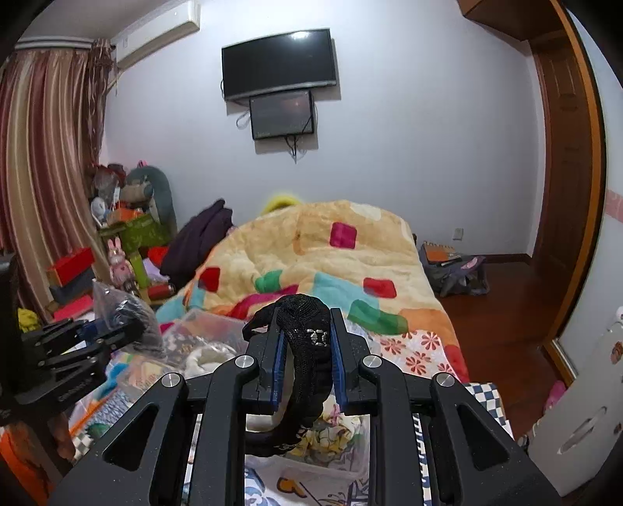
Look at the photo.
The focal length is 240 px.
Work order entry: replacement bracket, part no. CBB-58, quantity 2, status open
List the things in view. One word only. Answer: Bedroom
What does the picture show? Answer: A cluttered bedroom with a bed under a colorful blanket, seen past a black gripper.
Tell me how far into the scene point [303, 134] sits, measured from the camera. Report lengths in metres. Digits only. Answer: 1.39
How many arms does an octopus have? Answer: An octopus has eight arms.
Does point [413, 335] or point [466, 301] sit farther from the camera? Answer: point [466, 301]
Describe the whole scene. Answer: A black gripper holds a dark, fuzzy strap-like item above a clear plastic container in a bedroom. Behind it is a bed with a colorful patterned blanket, with a pile of assorted items near striped curtains. Two dark screens hang on the pale wall, and a brown wooden door stands on the right.
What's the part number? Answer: CBB-58
